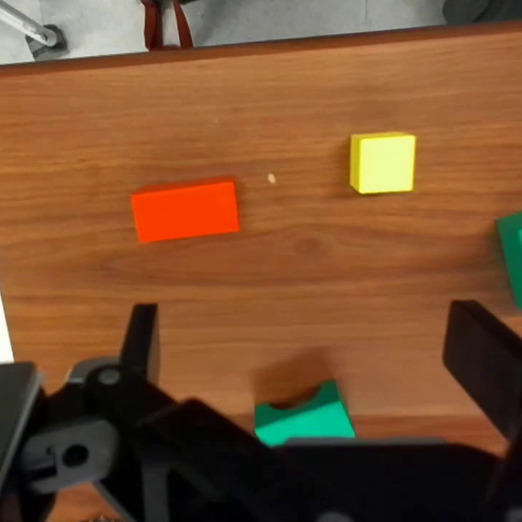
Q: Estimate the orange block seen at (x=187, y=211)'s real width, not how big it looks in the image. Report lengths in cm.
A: 3.1 centimeters.
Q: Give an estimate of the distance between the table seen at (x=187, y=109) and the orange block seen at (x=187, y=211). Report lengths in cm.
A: 6.7 centimeters.
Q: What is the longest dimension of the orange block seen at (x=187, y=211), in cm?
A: 6.0 centimeters.
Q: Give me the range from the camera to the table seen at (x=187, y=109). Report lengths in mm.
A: 321 millimeters.
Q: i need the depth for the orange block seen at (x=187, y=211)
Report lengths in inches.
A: 11.8 inches.
